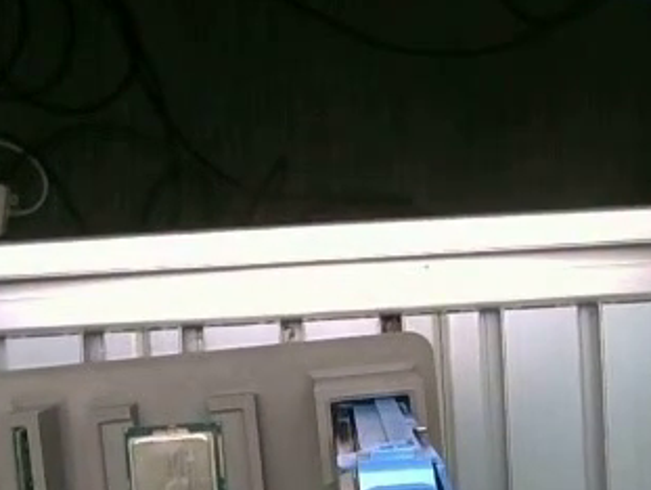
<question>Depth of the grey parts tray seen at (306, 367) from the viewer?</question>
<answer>roughly 322 millimeters</answer>
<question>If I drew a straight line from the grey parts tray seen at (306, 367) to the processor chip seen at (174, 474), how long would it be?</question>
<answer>roughly 64 millimeters</answer>
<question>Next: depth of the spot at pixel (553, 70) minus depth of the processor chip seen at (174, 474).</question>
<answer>roughly 845 millimeters</answer>
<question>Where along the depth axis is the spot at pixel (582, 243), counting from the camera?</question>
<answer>roughly 328 millimeters</answer>
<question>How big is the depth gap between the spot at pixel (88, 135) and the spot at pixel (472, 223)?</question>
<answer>roughly 826 millimeters</answer>
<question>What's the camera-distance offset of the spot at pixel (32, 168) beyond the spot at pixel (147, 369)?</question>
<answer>roughly 836 millimeters</answer>
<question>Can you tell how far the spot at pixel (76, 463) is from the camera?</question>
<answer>roughly 317 millimeters</answer>
